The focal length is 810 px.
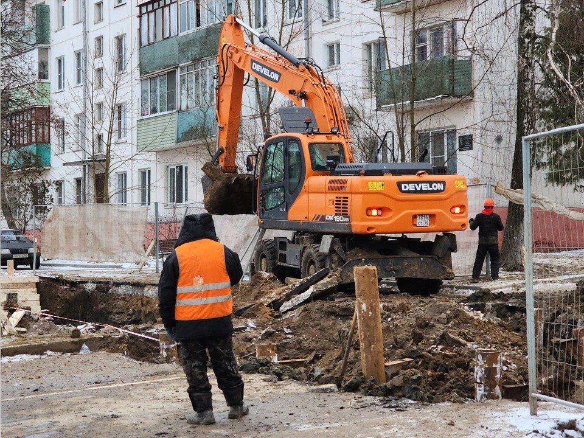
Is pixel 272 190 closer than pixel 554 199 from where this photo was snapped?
No

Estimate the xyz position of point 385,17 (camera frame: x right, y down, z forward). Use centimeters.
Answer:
(277, -595, 2395)

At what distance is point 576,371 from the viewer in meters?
7.52

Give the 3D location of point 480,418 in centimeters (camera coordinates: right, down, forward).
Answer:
(151, 160, 650)

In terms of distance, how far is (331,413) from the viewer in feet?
22.6

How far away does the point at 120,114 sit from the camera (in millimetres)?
34781

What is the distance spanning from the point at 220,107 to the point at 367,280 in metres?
9.26

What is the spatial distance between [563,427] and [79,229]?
53.3 feet

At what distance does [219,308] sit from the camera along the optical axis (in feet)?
22.2

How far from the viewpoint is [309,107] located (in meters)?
14.3

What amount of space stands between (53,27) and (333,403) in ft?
117

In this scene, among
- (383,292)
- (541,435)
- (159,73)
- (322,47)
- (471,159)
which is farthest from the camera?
(159,73)

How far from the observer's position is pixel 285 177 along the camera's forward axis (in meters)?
14.0

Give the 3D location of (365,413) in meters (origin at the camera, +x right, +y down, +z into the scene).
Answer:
(0.62, 1.64, 6.84)

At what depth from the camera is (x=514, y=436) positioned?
5.96 meters

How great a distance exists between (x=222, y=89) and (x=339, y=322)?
23.0 feet

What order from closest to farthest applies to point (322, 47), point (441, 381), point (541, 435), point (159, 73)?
point (541, 435), point (441, 381), point (322, 47), point (159, 73)

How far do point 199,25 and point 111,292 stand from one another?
47.7 feet

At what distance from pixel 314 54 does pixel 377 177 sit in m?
14.6

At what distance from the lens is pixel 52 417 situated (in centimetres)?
712

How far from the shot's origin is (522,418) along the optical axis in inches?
250

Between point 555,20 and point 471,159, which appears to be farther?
point 471,159
